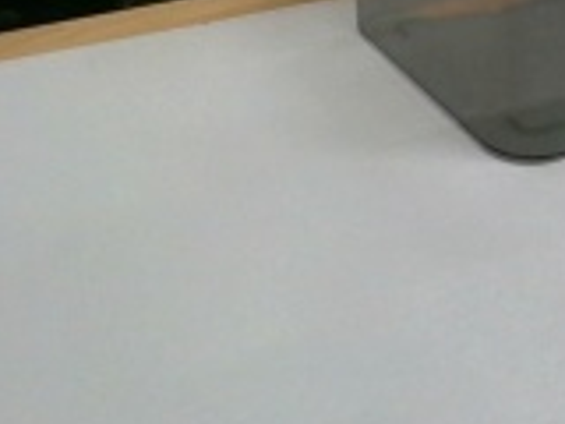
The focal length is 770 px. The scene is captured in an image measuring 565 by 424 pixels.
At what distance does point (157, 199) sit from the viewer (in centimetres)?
30.2

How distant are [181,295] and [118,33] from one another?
27.1 centimetres

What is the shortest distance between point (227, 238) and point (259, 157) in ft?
0.172

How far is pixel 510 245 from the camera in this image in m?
0.262

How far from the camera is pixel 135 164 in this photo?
323 millimetres

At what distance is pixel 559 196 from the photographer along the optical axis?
0.281 m

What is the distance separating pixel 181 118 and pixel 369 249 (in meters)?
0.126

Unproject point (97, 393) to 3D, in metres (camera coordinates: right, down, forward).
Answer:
(-0.053, 0.052, 0.227)

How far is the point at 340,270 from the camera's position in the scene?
0.850 ft

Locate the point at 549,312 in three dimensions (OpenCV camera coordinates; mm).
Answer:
(81, 30, 236)

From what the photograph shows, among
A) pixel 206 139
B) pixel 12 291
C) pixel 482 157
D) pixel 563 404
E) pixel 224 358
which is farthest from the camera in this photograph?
pixel 206 139

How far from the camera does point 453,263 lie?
25.7cm

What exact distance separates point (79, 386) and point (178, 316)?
37mm

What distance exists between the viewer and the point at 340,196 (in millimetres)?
293

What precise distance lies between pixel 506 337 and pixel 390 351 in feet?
0.114

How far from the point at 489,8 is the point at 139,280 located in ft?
0.513

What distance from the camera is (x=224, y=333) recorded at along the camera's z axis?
242 millimetres

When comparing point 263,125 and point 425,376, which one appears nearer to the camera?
point 425,376

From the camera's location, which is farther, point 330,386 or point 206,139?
point 206,139

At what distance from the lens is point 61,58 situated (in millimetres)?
413

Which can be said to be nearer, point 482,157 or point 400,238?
point 400,238

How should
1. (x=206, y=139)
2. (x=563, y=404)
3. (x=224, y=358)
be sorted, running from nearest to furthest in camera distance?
1. (x=563, y=404)
2. (x=224, y=358)
3. (x=206, y=139)

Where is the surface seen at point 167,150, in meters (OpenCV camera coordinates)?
(-0.049, -0.027, 0.330)
